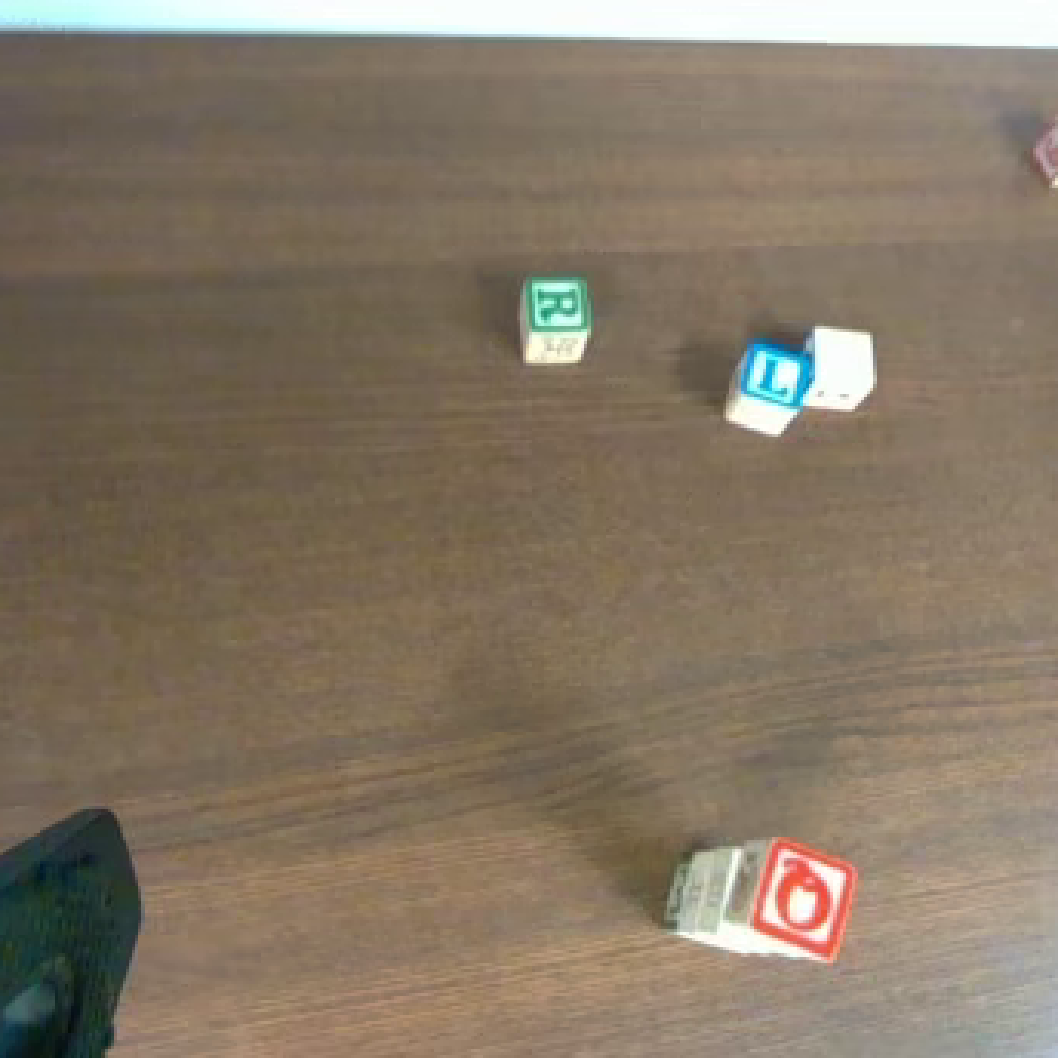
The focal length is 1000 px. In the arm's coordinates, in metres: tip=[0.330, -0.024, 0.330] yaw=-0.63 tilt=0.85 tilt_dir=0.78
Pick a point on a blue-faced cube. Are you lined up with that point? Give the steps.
Blue-faced cube: pixel (770, 379)
Where the gripper would land if it went straight down: (479, 894)
Gap right in the picture ≈ 0.125 m
Gap up in the picture ≈ 0.235 m
Picture right, in the arm's axes = (cos(yaw), sin(yaw)) = (cos(-0.63), sin(-0.63)) = (0.808, -0.589)
Picture up, in the arm's axes = (-sin(yaw), cos(yaw)) = (0.589, 0.808)
Move = gap right * picture right + gap up * picture up = 0.125 * (0.808, -0.589) + 0.235 * (0.589, 0.808) = (0.239, 0.116) m
New position = tip + move = (0.330, -0.024) + (0.239, 0.116) = (0.569, 0.092) m
Length of the move = sqrt(0.239^2 + 0.116^2) = 0.266 m
Lined up (within 0.02 m)? 0.266 >= 0.02, so no
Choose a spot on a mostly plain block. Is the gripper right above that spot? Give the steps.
Mostly plain block: pixel (841, 367)
Where the gripper would land if it went straight down: (479, 894)
Gap right in the picture ≈ 0.162 m
Gap up in the picture ≈ 0.246 m
Picture right, in the arm's axes = (cos(yaw), sin(yaw)) = (cos(-0.63), sin(-0.63)) = (0.808, -0.589)
Picture up, in the arm's axes = (-sin(yaw), cos(yaw)) = (0.589, 0.808)
Move = gap right * picture right + gap up * picture up = 0.162 * (0.808, -0.589) + 0.246 * (0.589, 0.808) = (0.276, 0.103) m
New position = tip + move = (0.330, -0.024) + (0.276, 0.103) = (0.606, 0.079) m
Length of the move = sqrt(0.276^2 + 0.103^2) = 0.295 m
Lined up (within 0.02 m)? 0.295 >= 0.02, so no
